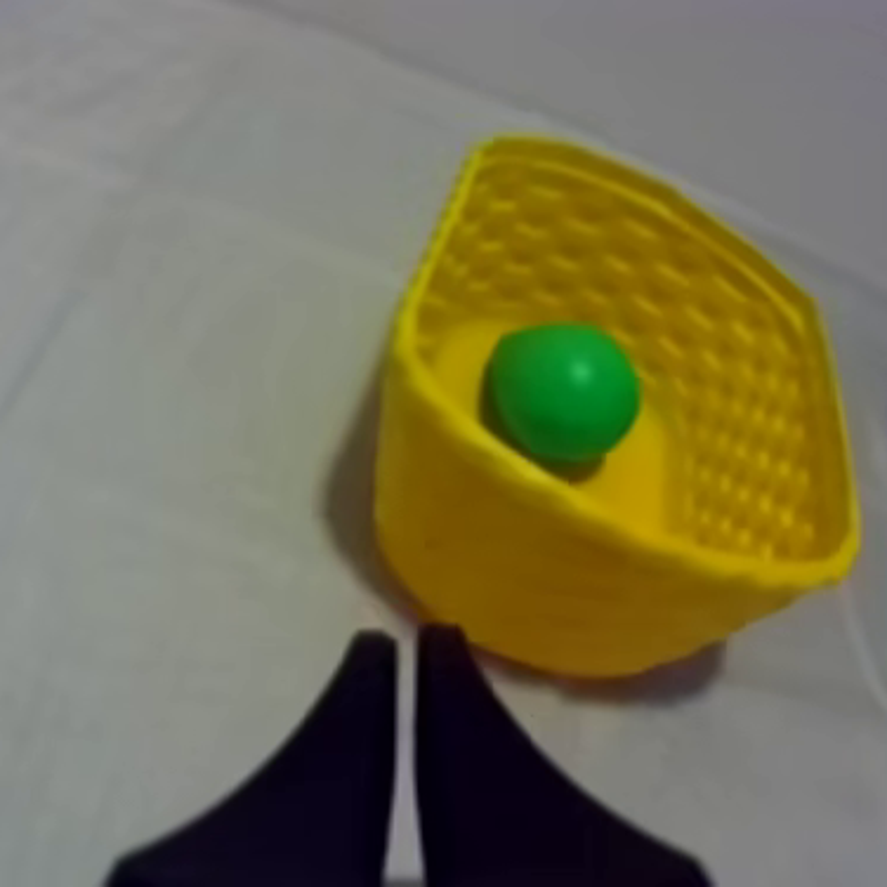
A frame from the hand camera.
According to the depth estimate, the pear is 36.3cm from the camera.
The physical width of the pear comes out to 6.1cm.
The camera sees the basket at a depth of 26.8cm.
